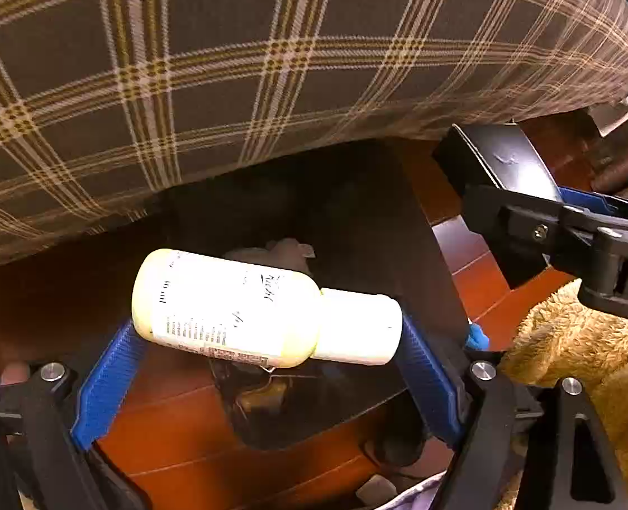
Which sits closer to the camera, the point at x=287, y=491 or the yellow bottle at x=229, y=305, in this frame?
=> the yellow bottle at x=229, y=305
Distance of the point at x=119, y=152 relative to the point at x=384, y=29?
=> approximately 0.097 m
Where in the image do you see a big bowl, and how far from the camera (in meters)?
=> I can't spot any big bowl.
